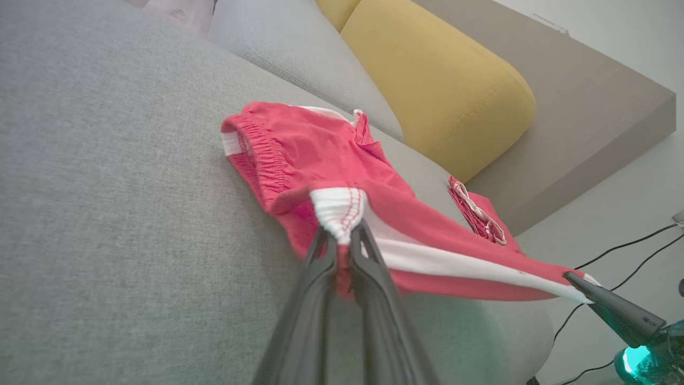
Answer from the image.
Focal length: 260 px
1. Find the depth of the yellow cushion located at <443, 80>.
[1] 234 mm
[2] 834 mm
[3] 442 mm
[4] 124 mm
2
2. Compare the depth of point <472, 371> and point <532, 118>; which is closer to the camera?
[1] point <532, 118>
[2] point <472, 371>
2
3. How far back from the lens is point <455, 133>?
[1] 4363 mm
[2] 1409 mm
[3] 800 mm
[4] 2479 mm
3
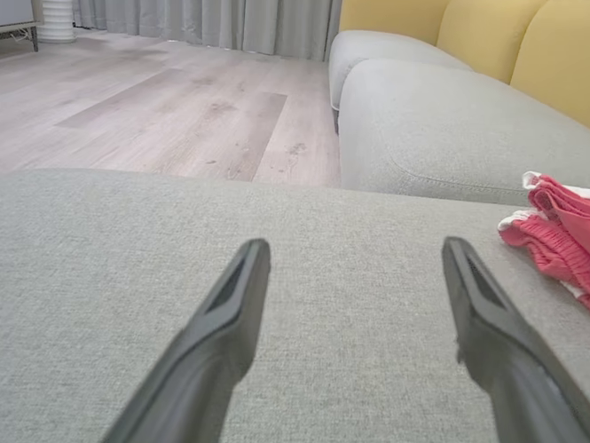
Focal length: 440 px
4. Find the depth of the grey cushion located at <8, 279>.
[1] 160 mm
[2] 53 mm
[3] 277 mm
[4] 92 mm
3
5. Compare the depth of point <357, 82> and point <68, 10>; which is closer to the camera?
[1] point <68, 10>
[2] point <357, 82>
2
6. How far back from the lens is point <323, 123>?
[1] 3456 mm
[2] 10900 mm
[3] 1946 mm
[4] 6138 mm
3
